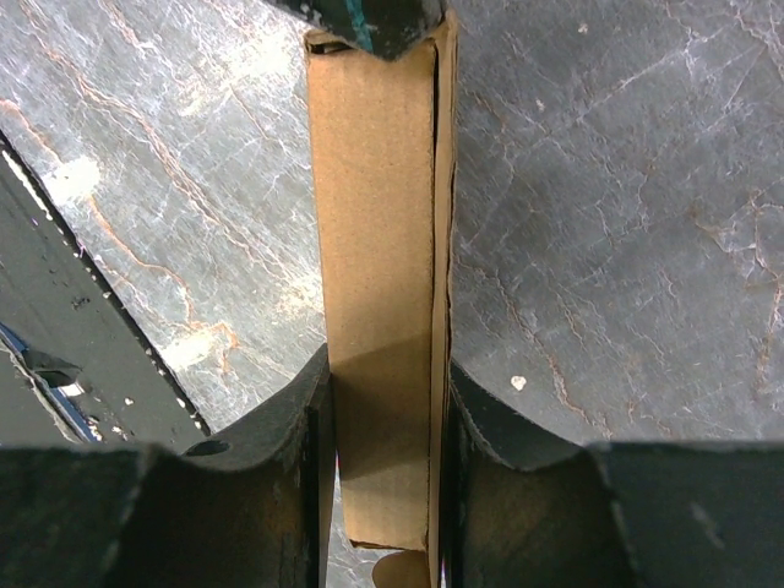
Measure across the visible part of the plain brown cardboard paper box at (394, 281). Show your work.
Actual size ~ 2.7 cm
Endpoints: (324, 281), (447, 281)
Size in pixels = 447 - 324 = 123 px
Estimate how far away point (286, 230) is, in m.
0.196
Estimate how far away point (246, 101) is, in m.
0.180
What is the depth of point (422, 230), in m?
0.096
